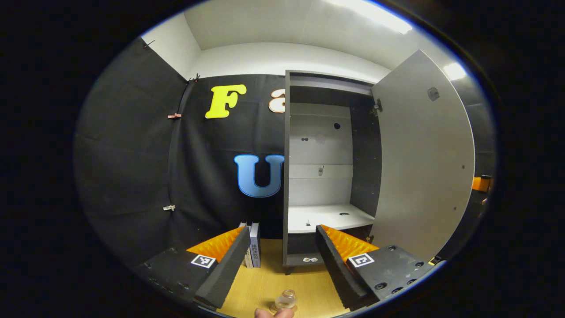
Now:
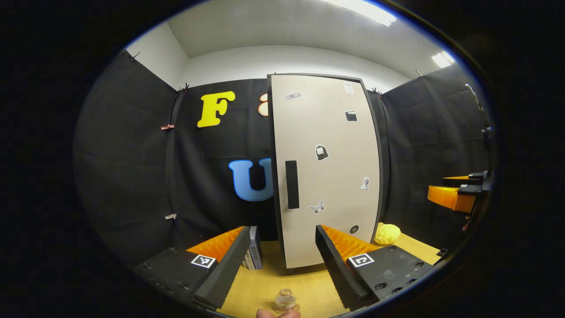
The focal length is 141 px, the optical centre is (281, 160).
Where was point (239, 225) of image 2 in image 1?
[240, 222]
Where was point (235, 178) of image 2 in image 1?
[239, 172]
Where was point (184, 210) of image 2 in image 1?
[183, 202]
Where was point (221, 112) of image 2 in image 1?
[231, 104]
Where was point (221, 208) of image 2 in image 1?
[223, 202]
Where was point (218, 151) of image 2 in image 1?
[224, 144]
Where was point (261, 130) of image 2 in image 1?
[269, 126]
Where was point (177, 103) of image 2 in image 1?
[186, 92]
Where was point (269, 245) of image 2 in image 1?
[269, 243]
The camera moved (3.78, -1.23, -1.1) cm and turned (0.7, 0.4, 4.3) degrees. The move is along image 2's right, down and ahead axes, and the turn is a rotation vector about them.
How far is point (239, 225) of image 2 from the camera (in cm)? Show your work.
In image 1: (240, 222)
Lens distortion: too large to triangulate
Estimated depth ≈ 85.7 cm
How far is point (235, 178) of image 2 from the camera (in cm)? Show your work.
In image 1: (239, 172)
Lens distortion: small
Corrected for the turn = (239, 172) rotated by (-0.7, -0.4, -4.3) degrees = (239, 177)
Shift in x = 239 - 235 = 4 px, too small to triangulate
Estimated depth ≈ 86.0 cm
